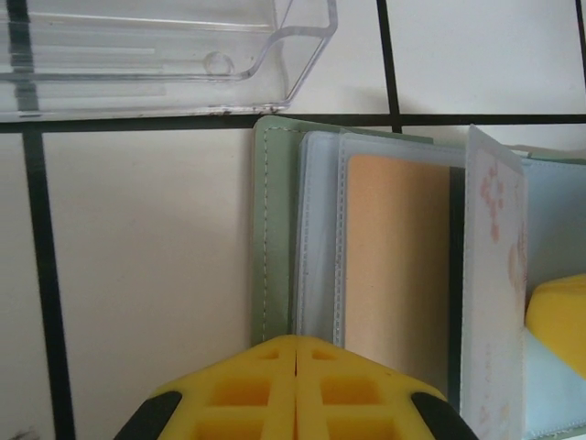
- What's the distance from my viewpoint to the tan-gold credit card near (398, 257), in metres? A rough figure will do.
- About 0.10 m.
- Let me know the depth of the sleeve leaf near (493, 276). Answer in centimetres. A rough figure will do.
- About 10 cm.
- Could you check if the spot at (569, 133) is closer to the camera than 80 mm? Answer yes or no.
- No.
